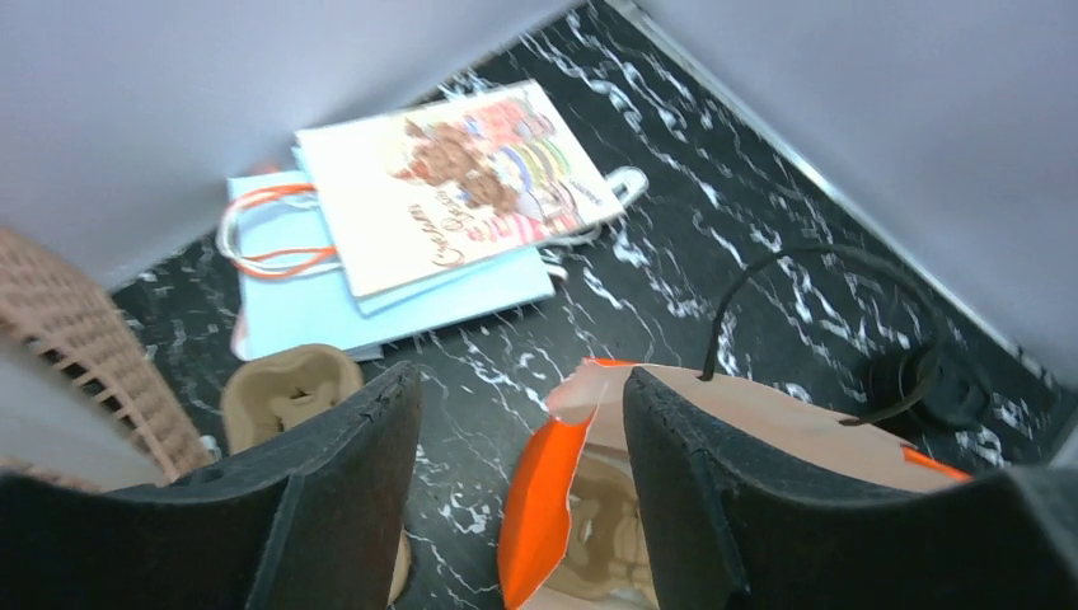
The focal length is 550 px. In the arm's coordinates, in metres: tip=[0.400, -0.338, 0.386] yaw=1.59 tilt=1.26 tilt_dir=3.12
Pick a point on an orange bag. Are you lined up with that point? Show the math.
Orange bag: at (585, 566)
Going straight down, the gripper lands at: (479, 483)
Gap right in the picture ≈ 0.086 m
Gap up in the picture ≈ -0.067 m
Picture right, in the arm's axes = (cos(yaw), sin(yaw)) = (cos(1.59), sin(1.59)) = (-0.019, 1.000)
Picture up, in the arm's axes = (-sin(yaw), cos(yaw)) = (-1.000, -0.019)
Move = gap right × picture right + gap up × picture up = 0.086 × (-0.019, 1.000) + (-0.067) × (-1.000, -0.019) = (0.065, 0.087) m
Goal = tip + move = (0.400, -0.338) + (0.065, 0.087) = (0.465, -0.251) m
Distance to move = √(0.065² + 0.087²) = 0.109 m
Lined up (within 0.02 m)? 0.109 ≥ 0.02, so no
